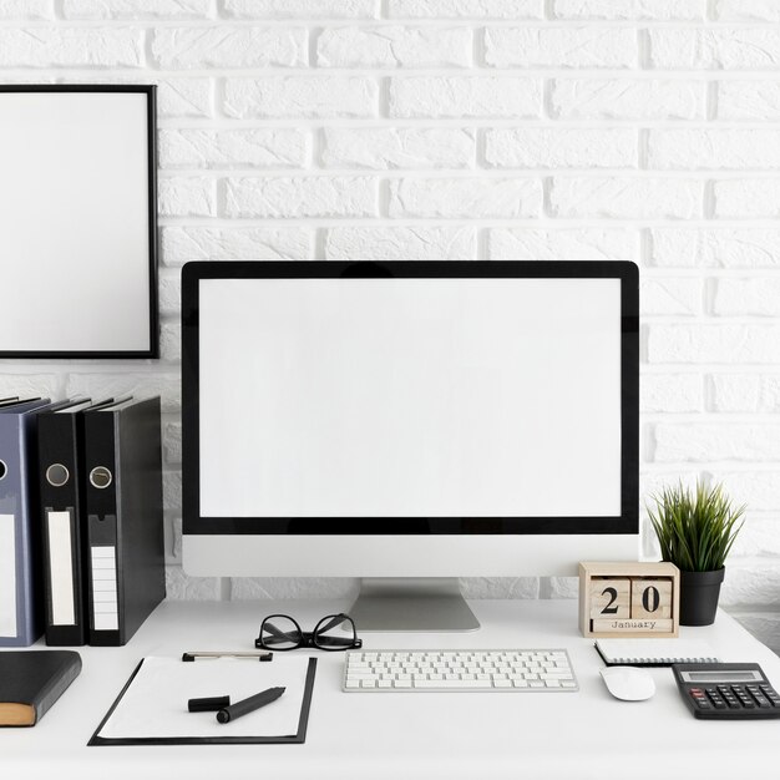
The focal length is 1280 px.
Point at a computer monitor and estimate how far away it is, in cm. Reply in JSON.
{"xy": [410, 425], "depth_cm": 174.1}
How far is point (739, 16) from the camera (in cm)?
194.3
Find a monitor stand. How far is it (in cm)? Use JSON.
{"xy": [411, 606], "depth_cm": 180.4}
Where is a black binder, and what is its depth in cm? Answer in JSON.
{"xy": [123, 518], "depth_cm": 168.5}
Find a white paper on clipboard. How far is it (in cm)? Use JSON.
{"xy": [206, 680], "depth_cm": 154.2}
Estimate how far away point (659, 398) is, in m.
1.975
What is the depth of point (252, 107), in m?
1.943
